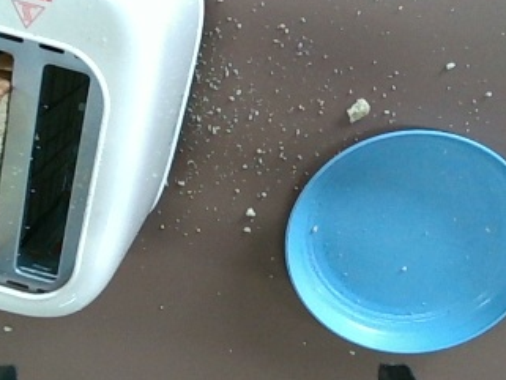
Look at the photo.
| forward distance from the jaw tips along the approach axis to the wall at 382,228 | No wall visible. |
